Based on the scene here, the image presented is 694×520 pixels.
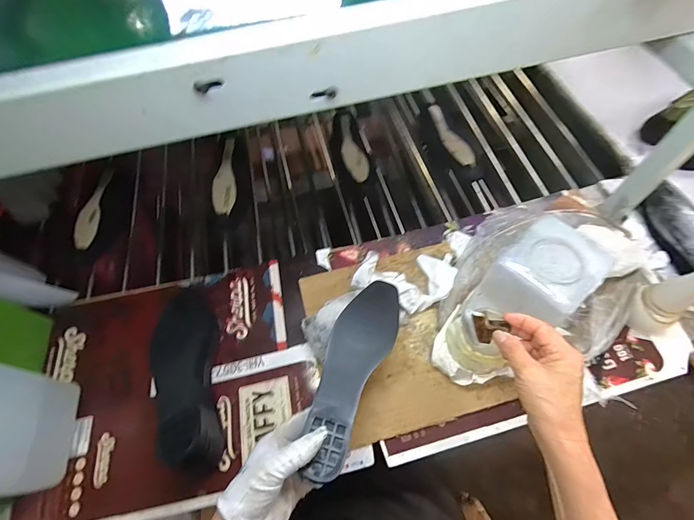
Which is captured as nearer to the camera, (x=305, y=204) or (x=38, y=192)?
(x=38, y=192)

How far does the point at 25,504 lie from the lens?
456 mm

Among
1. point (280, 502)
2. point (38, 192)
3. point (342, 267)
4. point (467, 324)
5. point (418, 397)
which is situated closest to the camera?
point (280, 502)

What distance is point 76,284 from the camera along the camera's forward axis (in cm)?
71.6

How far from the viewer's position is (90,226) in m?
0.686

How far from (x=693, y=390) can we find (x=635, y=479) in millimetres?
405

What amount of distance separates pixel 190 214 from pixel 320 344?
64.1 cm

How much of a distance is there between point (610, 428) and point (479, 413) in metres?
1.070

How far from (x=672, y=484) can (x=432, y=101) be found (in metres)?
1.356

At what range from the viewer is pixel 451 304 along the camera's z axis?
524 millimetres

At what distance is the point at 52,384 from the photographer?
453 mm

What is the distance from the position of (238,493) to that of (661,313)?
1.885 ft

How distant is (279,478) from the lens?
330mm

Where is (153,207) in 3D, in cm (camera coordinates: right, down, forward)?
(-47.3, -12.7, 84.0)

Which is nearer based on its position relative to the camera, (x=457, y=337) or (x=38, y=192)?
(x=457, y=337)

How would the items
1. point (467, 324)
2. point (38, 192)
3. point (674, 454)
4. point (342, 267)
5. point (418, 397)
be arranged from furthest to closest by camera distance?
1. point (674, 454)
2. point (38, 192)
3. point (342, 267)
4. point (418, 397)
5. point (467, 324)

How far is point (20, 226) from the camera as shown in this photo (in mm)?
714

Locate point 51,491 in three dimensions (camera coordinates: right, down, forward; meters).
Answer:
(-0.393, 0.308, 0.457)

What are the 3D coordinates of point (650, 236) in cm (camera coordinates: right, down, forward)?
(51.0, -3.9, 57.9)

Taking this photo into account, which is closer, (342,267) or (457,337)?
(457,337)

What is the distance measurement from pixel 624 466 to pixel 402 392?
115.2cm

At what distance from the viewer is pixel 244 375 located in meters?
0.517

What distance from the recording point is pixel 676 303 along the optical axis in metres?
0.456
